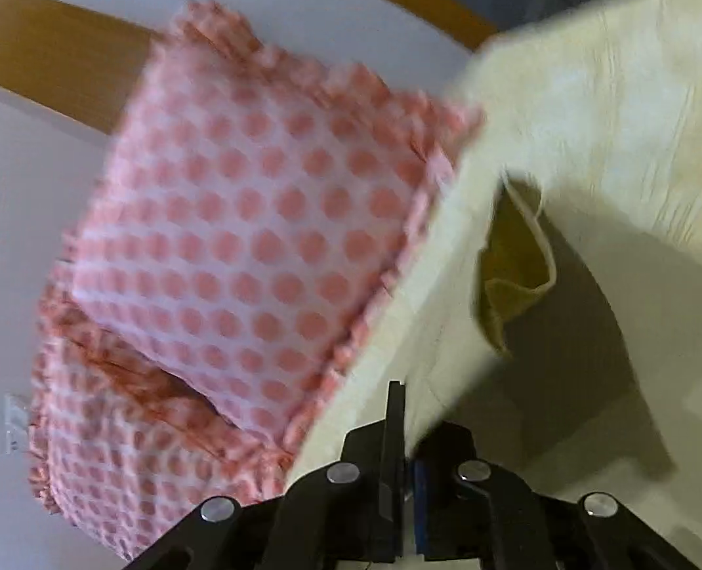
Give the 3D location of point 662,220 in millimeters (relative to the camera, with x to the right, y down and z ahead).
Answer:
(121, -26, 124)

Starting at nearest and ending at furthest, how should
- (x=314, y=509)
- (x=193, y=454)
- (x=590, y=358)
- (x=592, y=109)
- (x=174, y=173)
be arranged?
(x=314, y=509) < (x=590, y=358) < (x=592, y=109) < (x=174, y=173) < (x=193, y=454)

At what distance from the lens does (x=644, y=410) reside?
105 mm

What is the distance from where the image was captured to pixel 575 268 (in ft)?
0.533

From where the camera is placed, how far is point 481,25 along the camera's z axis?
1.742 ft

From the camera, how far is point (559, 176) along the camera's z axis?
199 millimetres

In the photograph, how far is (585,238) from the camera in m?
0.163

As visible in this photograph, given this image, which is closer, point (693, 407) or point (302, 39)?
point (693, 407)

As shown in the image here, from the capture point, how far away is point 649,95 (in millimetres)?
148

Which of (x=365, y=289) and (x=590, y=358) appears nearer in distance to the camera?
(x=590, y=358)

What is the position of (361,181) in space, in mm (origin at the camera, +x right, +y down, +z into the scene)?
(8, -96, 369)

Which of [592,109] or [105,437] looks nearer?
[592,109]

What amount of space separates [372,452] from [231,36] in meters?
0.507

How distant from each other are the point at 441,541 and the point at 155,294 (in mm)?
432

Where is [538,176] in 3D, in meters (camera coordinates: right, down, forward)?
(0.109, -0.065, 0.216)

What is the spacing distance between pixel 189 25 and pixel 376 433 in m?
0.554

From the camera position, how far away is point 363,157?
371mm

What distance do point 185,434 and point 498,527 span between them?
0.570 metres

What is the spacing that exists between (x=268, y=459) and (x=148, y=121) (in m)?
0.433

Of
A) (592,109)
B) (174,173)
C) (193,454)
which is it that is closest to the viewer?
(592,109)

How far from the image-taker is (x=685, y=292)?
10.6 cm

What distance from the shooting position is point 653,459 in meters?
0.094

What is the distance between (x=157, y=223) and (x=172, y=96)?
0.471 feet
